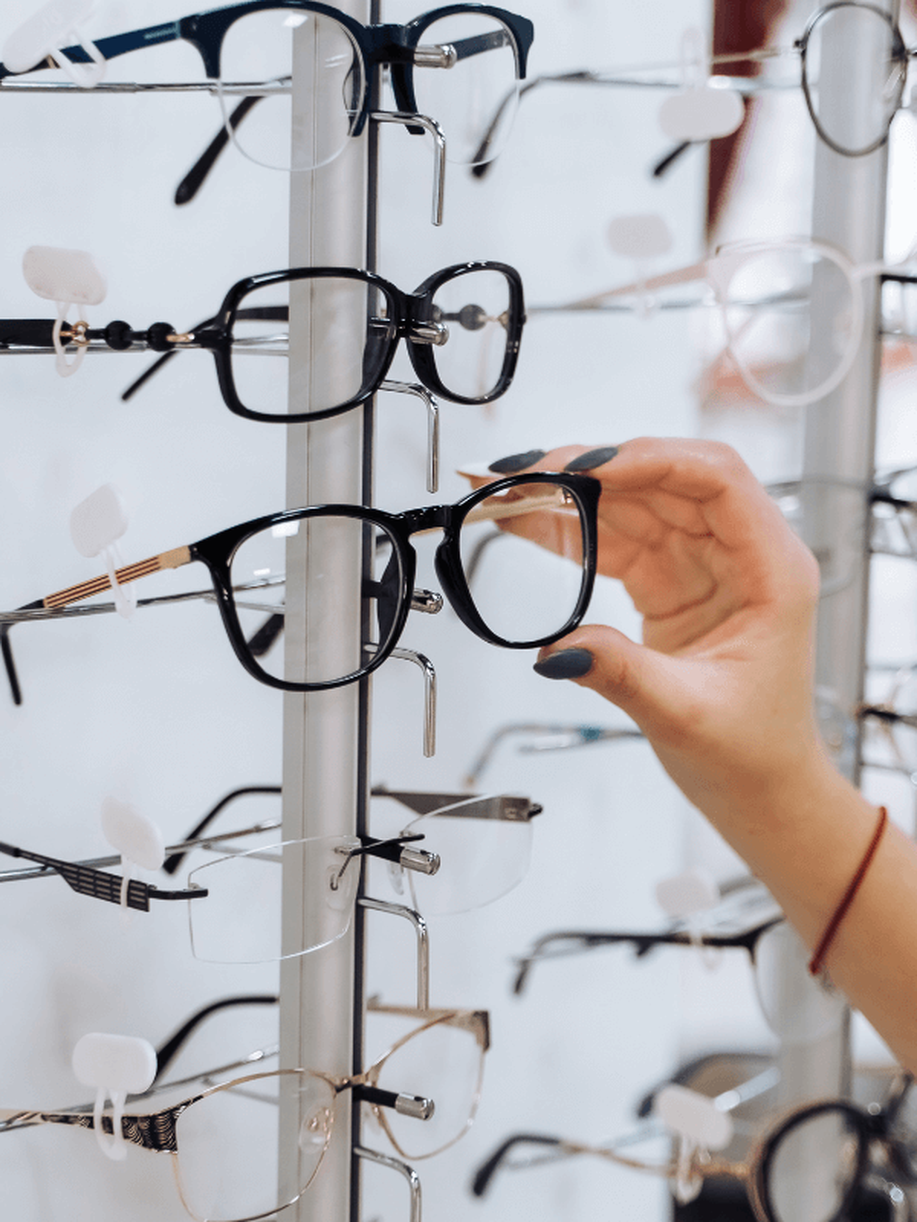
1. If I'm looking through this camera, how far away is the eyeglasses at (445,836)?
55.3 centimetres
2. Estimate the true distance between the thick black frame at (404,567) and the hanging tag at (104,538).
8.7 centimetres
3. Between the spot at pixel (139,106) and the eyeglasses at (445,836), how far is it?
25.6 centimetres
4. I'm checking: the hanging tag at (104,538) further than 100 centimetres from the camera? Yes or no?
no
